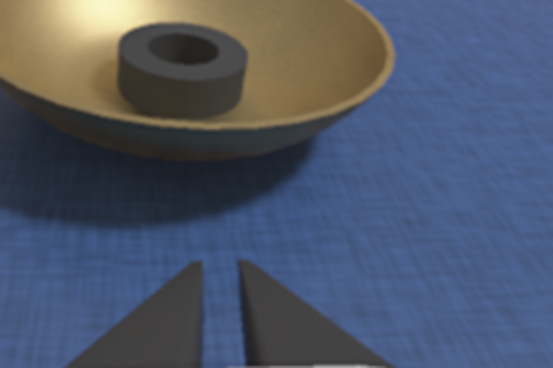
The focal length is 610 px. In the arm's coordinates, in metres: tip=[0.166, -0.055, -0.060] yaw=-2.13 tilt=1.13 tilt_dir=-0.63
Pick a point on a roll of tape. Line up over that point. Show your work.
Roll of tape: at (181, 83)
Spot straight below the gripper: (210, 338)
Error right in the image: about -0.014 m
Error up in the image: about 0.109 m
Image right, in the arm's axes = (cos(yaw), sin(yaw)) = (cos(-2.13), sin(-2.13)) = (-0.531, -0.848)
Image up, in the arm's axes = (-sin(yaw), cos(yaw)) = (0.848, -0.531)
Move = error right * image right + error up * image up = -0.014 * (-0.531, -0.848) + 0.109 * (0.848, -0.531) = (0.100, -0.046) m
New position = tip + move = (0.166, -0.055) + (0.100, -0.046) = (0.266, -0.101) m
Length of the move = sqrt(0.100^2 + (-0.046)^2) = 0.110 m
Lined up before moving (within 0.02 m)? 0.110 >= 0.02, so no
